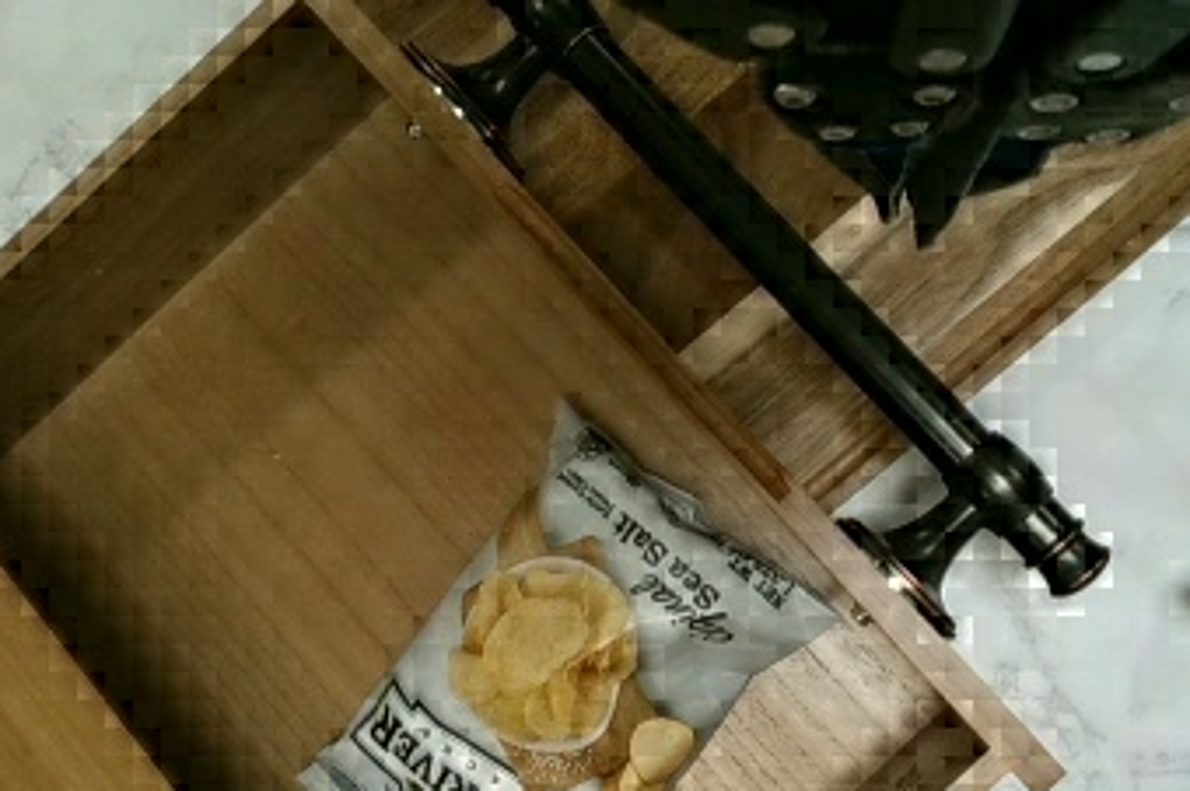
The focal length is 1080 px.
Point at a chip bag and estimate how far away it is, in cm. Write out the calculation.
Location: (600, 638)
Opposite edges: (439, 606), (677, 778)
Size in the image = sqrt((677 - 439)**2 + (778 - 606)**2) = 294 px
Real size ~ 10.6 cm
Distance from the camera = focal length * real size / size in the image = 1080 * 10.6 / 294 = 38.9 cm
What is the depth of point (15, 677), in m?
0.34
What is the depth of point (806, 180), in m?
0.44
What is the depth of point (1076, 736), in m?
0.43
